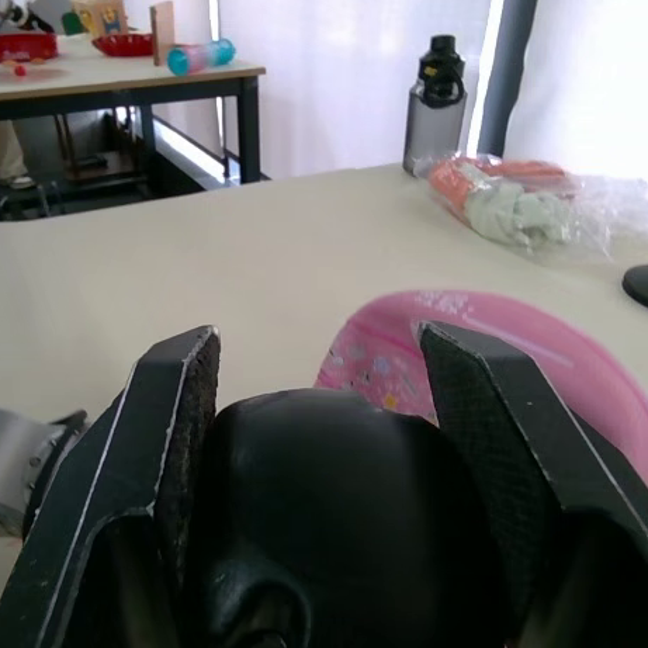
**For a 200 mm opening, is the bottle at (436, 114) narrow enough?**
yes

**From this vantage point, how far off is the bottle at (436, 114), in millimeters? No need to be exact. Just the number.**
842

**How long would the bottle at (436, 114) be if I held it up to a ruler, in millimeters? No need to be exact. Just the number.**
185

